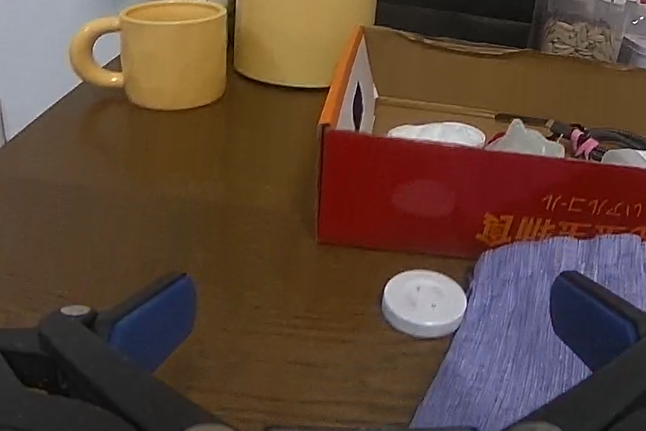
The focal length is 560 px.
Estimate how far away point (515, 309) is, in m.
0.235
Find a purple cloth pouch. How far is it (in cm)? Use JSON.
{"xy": [534, 312], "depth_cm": 22.8}
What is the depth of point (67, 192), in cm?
32.1
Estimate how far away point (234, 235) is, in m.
0.304
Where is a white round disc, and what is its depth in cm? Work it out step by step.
Position in the image: (424, 303)
Endpoints: (382, 294), (463, 314)
Span in the image = √((463 − 382)² + (314 − 294)²) = 83 px
Real span ≈ 4.0 cm
Distance = focal length × real span ÷ span in the image = 560 × 4.0 ÷ 83 = 27.0 cm
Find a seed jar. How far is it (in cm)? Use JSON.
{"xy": [583, 13], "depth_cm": 61.9}
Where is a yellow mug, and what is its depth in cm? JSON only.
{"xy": [169, 54], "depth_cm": 43.0}
